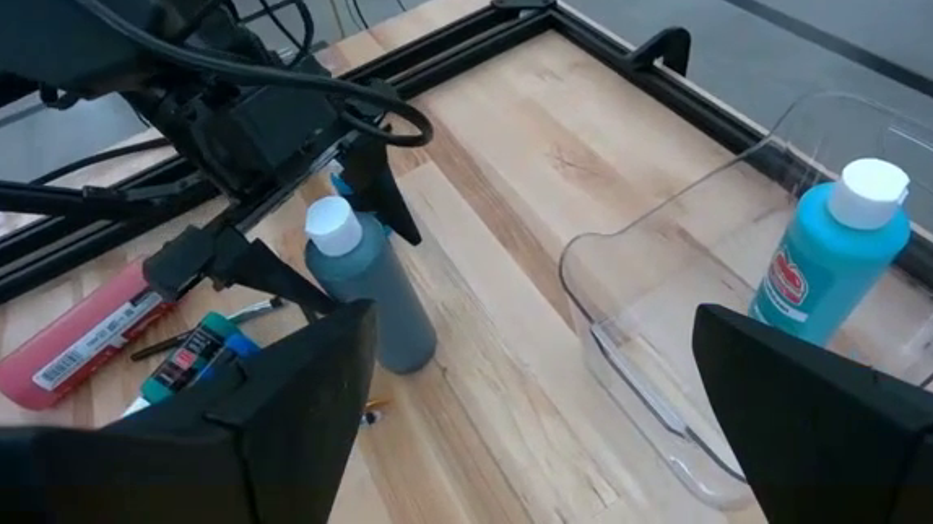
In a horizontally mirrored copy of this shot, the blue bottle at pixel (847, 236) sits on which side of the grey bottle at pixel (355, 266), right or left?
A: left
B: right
A
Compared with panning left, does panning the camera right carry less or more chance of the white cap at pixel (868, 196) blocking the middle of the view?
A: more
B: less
A
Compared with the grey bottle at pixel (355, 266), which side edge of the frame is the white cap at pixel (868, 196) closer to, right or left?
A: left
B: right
B
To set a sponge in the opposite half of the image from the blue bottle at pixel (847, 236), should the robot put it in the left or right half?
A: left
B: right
A
